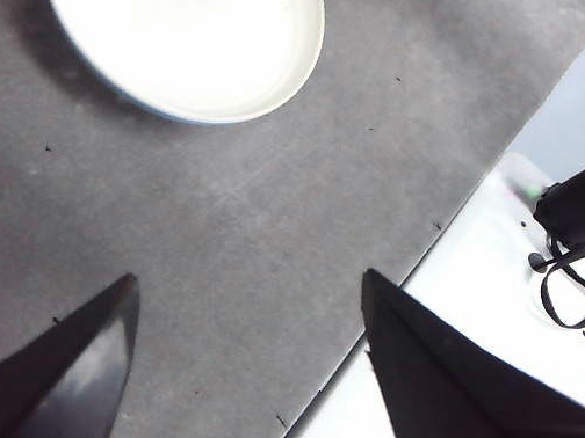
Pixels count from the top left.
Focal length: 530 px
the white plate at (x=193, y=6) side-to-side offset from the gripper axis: 48 millimeters left
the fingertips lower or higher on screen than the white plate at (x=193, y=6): lower
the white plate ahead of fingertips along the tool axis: 333 millimeters
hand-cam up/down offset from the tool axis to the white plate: 39 millimeters up
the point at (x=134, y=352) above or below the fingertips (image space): below
